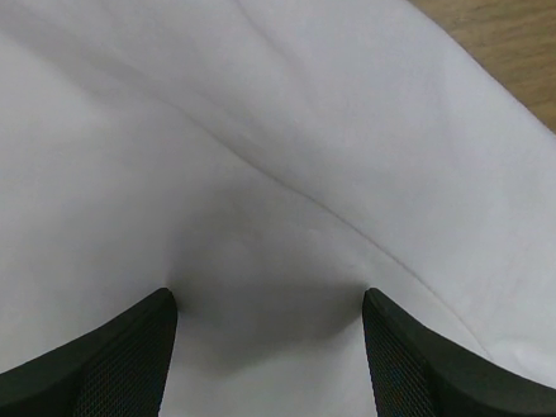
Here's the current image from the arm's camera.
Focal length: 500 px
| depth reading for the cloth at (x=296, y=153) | 15.1 centimetres |
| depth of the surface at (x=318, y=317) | 16.6 centimetres |
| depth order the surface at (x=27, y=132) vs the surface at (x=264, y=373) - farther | The surface at (x=264, y=373) |
